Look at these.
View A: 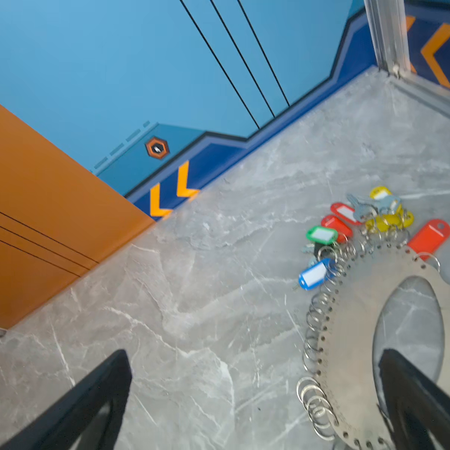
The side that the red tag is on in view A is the right.
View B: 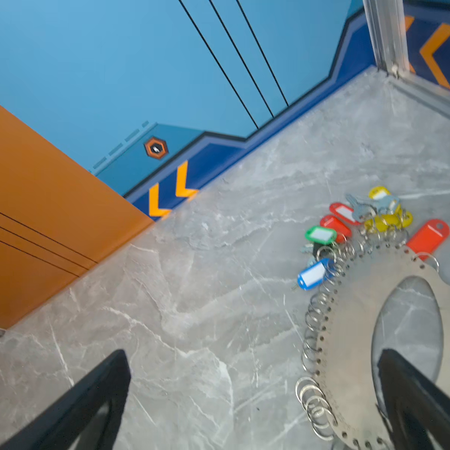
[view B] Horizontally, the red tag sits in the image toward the right.
